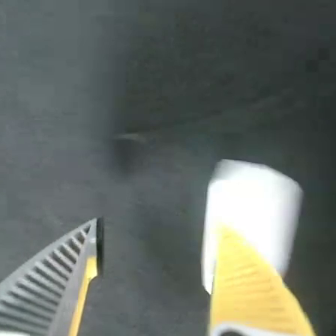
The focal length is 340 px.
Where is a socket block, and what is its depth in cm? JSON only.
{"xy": [257, 202], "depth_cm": 12.3}
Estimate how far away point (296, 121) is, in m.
0.118
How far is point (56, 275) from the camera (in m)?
0.097
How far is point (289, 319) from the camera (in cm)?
7.9
